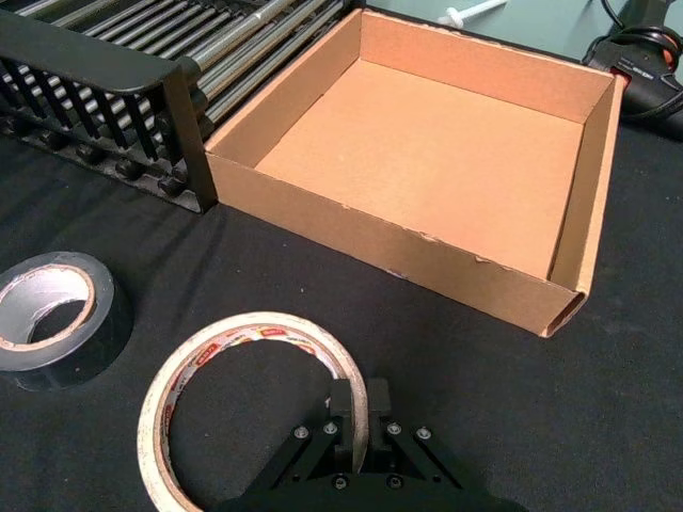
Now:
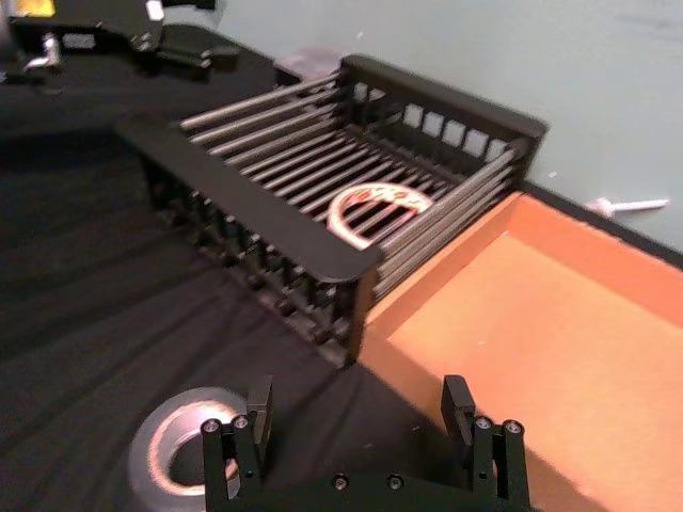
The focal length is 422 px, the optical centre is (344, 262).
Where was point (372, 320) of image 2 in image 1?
[213, 148]
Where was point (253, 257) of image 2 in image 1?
[80, 130]
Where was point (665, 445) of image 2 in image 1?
[514, 201]
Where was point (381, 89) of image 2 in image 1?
out of view
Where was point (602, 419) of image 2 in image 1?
[460, 195]
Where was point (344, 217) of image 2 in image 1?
hidden
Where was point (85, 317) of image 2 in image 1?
out of view
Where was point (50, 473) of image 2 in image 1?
out of view
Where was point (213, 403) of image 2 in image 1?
[54, 264]
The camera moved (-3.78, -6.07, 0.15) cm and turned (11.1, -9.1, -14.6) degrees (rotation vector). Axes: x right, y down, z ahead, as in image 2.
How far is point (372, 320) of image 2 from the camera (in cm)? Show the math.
Match in image 1: (213, 148)
Lens distortion: small
With the camera's turn undone = (213, 148) rotated by (-11.1, 9.1, 14.6) degrees = (307, 215)
Disparity in y = 215 - 320 = -105 px
Pixels from centre = 215 - 262 = -47 px
Depth = (focal length * move down - pixels from centre * move ahead) / disparity = (422 * (-6.07) - (-47) * 0.15) / (-105) = (-2561.54 - (-7.05)) / (-105) = -2554.49 / (-105) = 24.3 cm
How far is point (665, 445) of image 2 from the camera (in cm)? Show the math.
Match in image 1: (514, 201)
Lens distortion: small
With the camera's turn undone = (514, 201) rotated by (-11.1, 9.1, 14.6) degrees = (598, 338)
Disparity in y = 338 - 445 = -107 px
Pixels from centre = 338 - 262 = 76 px
Depth = (focal length * move down - pixels from centre * move ahead) / disparity = (422 * (-6.07) - 76 * 0.15) / (-107) = (-2561.54 - 11.4) / (-107) = -2572.94 / (-107) = 24.0 cm
